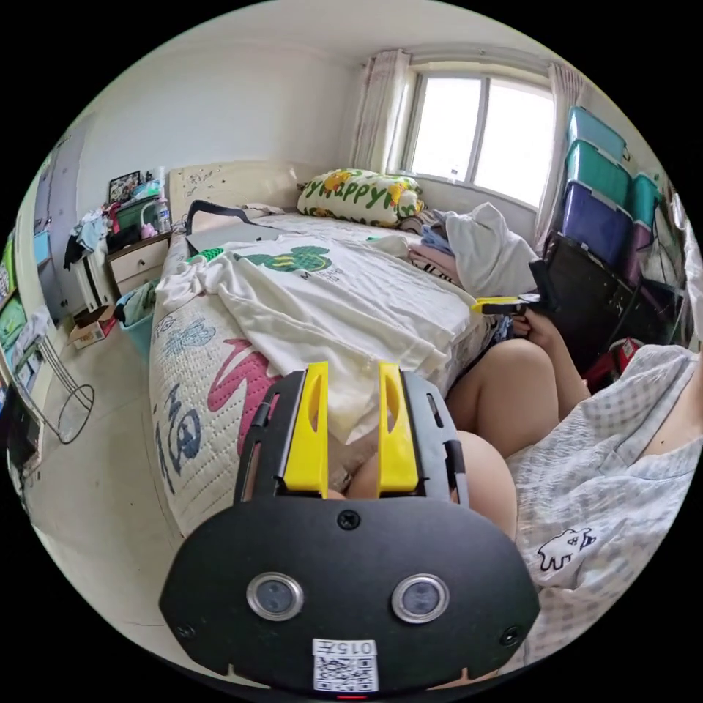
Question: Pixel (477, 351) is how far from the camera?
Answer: About 46.4 centimetres from the camera.

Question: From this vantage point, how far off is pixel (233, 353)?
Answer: 21.7 centimetres.

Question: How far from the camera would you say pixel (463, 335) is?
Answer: It's about 36.1 centimetres away.

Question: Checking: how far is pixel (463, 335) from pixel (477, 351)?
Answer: Best guess: 14.5 centimetres.

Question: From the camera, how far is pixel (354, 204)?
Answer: The depth is 125.0 centimetres.

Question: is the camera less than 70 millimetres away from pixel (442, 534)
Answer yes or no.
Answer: Yes

